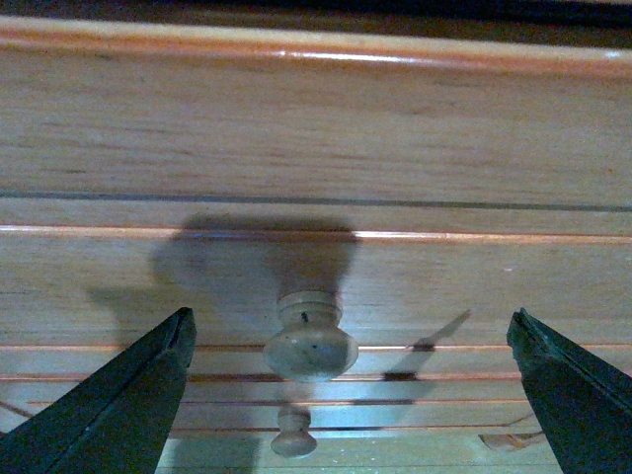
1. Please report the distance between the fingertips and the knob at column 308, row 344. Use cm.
About 1.4 cm.
